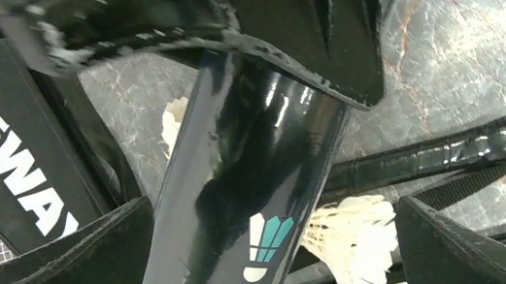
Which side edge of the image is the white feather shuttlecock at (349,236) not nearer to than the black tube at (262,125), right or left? Left
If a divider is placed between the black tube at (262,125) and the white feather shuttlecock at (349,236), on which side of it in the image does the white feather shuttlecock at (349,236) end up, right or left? Right
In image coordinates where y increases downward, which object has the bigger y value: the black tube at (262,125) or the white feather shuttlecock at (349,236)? The white feather shuttlecock
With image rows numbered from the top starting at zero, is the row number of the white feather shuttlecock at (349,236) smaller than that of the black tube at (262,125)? No
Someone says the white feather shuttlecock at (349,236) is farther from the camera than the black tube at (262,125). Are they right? Yes
